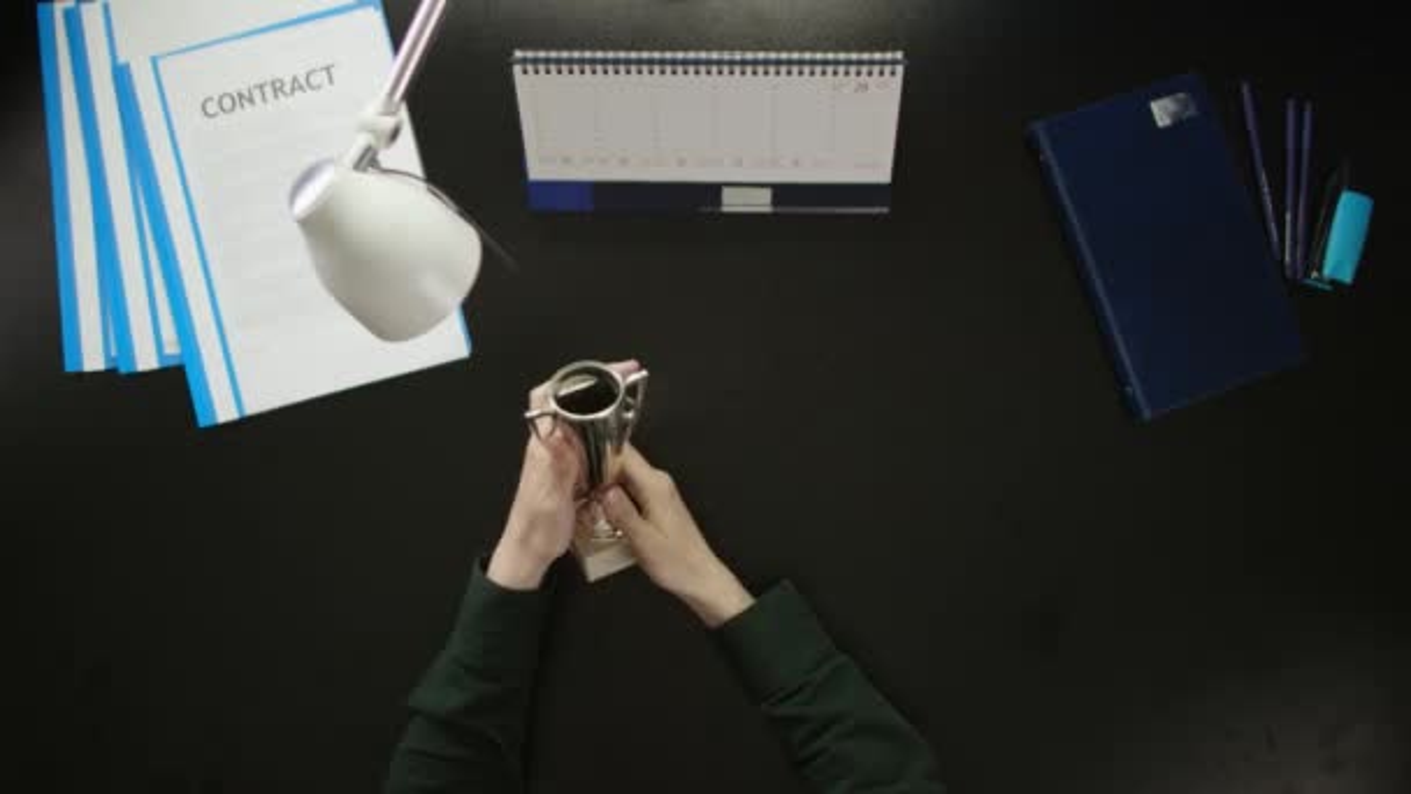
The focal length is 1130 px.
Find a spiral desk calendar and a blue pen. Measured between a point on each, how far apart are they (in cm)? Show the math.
Spiral desk calendar: at (706, 128), depth ≈ 81.8 cm
Blue pen: at (1289, 179), depth ≈ 85.4 cm
Offset in the image plane ≈ 44.2 cm
Depth offset = 85.4 - 81.8 = 3.6 cm
Distance = sqrt(offset in the image plane^2 + depth offset^2) = sqrt(44.2^2 + 3.6^2) = 44.3 cm
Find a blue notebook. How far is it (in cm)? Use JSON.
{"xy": [1168, 244], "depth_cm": 84.1}
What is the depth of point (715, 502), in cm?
83.1
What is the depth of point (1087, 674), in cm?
82.9
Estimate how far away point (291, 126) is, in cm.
84.0
